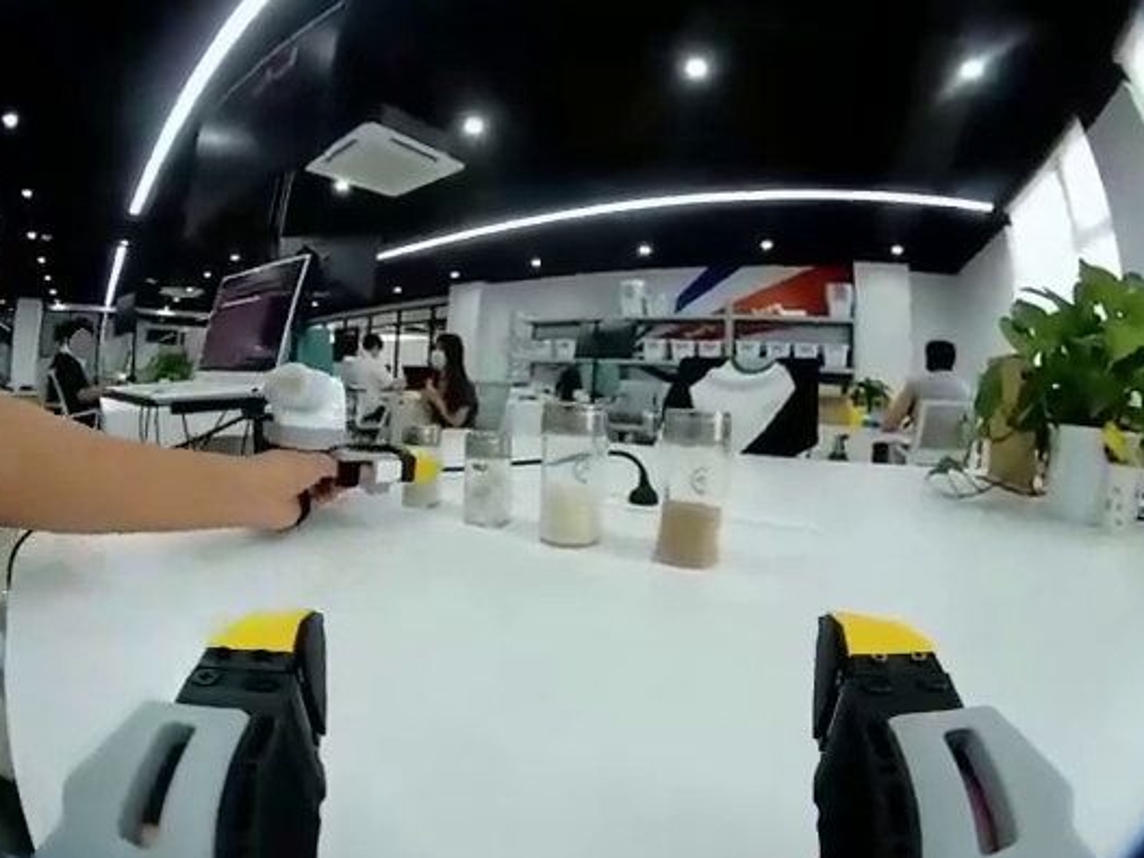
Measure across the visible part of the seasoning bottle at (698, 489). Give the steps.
Actual size ≈ 4.9 cm
Edges: (664, 487), (727, 491)
Size in the image = sqrt((727 - 664)^2 + (491 - 487)^2) = 63 px
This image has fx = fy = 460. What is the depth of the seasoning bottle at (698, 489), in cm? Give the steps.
Depth = focal length * actual size / size in the image = 460 * 4.9 / 63 = 35.8 cm
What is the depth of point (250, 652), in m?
0.075
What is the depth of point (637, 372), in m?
5.358
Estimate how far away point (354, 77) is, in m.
2.071
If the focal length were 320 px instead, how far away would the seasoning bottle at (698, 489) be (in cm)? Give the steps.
Depth = focal length * actual size / size in the image = 320 * 4.9 / 63 = 24.9 cm
